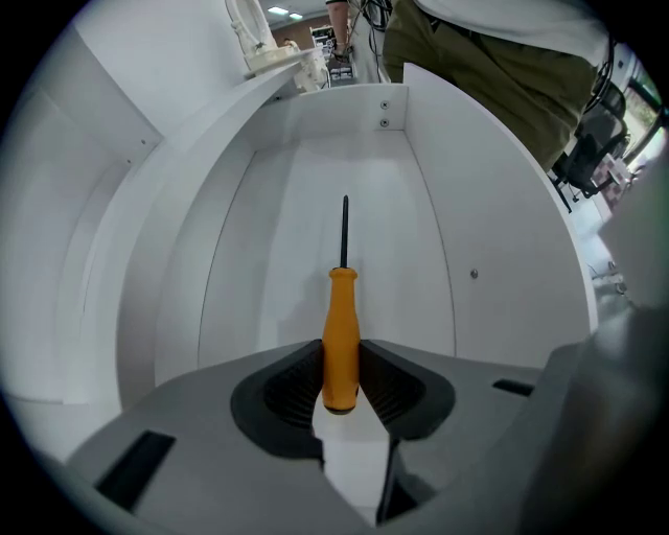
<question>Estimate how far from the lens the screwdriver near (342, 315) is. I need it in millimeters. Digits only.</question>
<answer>99</answer>
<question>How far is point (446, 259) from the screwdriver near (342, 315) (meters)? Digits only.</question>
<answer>0.111</answer>
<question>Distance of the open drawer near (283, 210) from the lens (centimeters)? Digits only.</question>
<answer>18.3</answer>
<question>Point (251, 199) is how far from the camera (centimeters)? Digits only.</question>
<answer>20.2</answer>
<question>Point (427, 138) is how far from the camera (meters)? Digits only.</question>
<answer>0.140</answer>
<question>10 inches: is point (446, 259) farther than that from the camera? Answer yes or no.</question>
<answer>no</answer>
